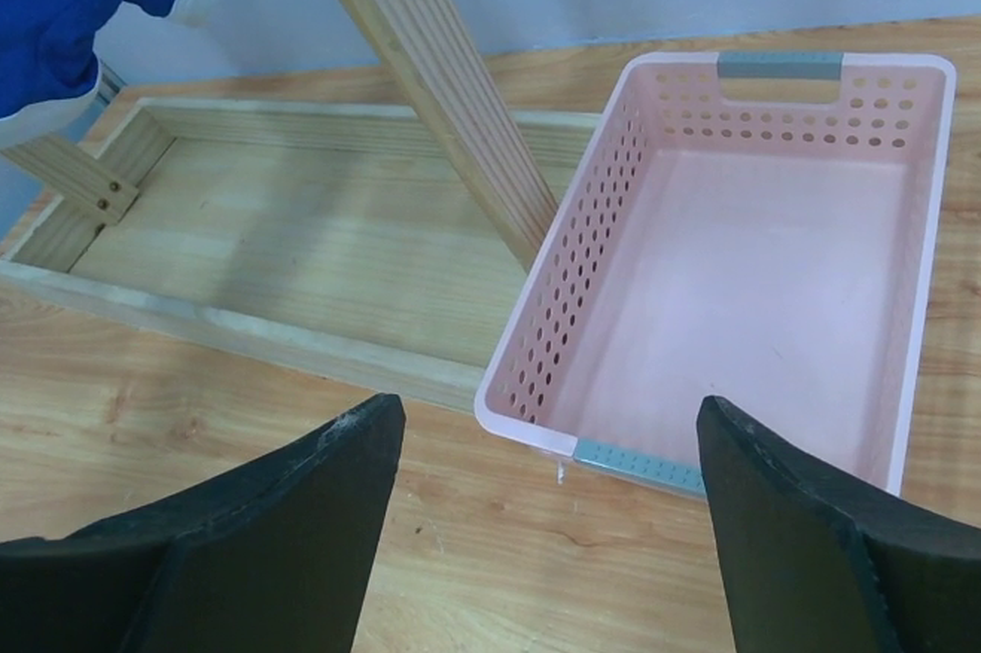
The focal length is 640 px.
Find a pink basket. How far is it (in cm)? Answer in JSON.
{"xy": [727, 283], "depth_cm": 43.5}
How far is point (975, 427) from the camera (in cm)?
34.9
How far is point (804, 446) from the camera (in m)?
0.366
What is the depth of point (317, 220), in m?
0.579
